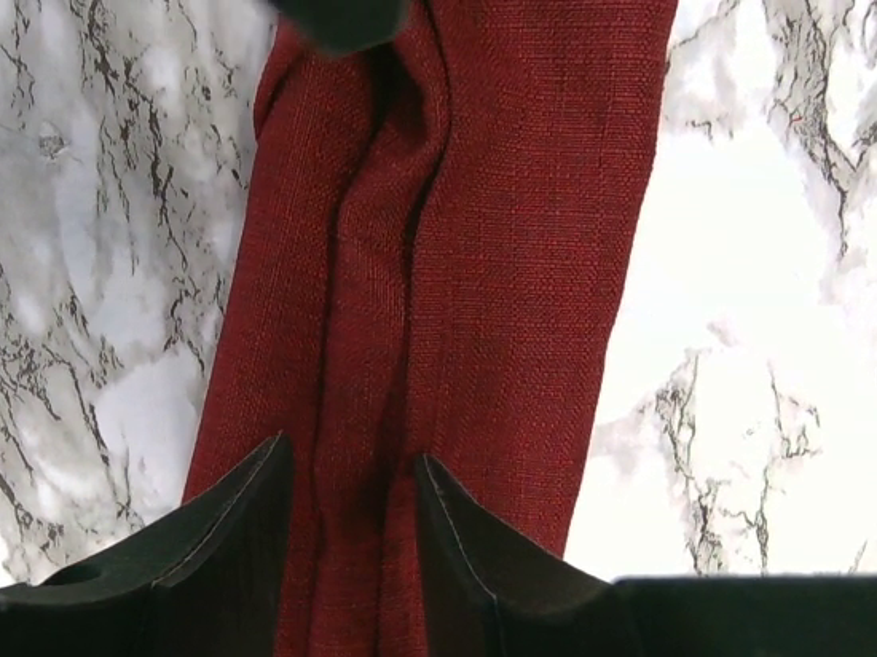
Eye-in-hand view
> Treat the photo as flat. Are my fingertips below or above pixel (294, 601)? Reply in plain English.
The fingertips appear above pixel (294, 601) in the photo.
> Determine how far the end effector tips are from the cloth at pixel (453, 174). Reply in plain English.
The separation between the fingertips and the cloth measures 7.3 centimetres.
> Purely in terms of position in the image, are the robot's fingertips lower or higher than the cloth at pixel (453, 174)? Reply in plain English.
The robot's fingertips are lower in the image.
